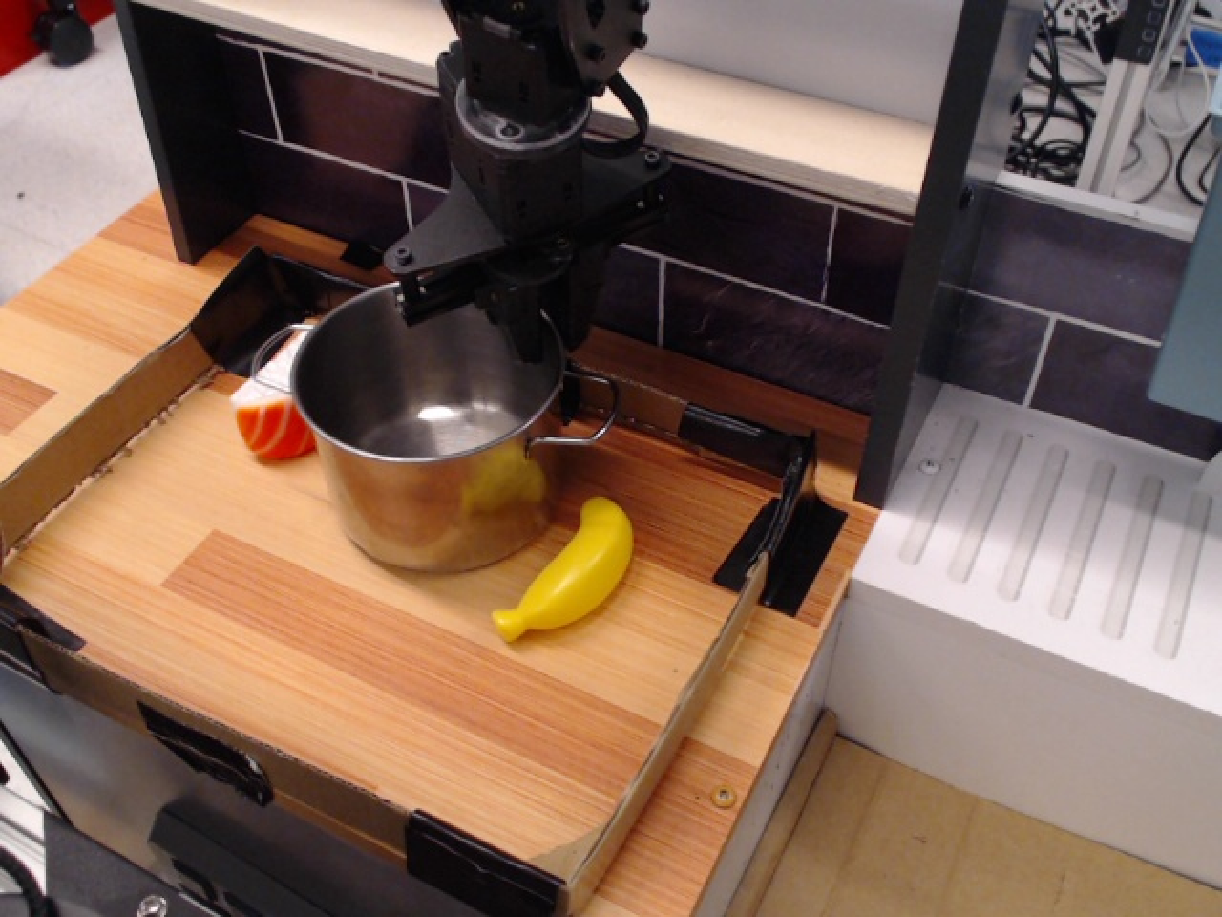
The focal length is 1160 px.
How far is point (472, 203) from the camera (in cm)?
38.2
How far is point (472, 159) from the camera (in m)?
0.368
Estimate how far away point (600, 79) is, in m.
0.330
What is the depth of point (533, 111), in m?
0.328
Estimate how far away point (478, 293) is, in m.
0.395
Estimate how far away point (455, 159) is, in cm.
38.8
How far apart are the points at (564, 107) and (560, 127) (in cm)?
0.5
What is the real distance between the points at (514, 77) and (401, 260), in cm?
7.5
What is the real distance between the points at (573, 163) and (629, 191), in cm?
3.4
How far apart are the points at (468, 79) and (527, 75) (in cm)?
2.3
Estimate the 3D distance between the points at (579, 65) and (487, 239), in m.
0.077
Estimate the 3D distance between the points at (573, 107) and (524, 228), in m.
0.044
